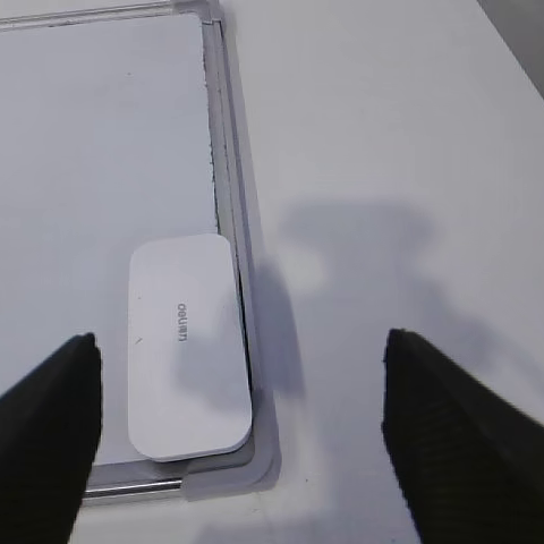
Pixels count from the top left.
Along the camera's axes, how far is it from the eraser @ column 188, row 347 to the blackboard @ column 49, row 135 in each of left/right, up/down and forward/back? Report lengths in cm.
Left by 12.6 cm, then up by 14.3 cm, then forward by 15.3 cm.
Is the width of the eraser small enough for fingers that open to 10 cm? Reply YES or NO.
YES.
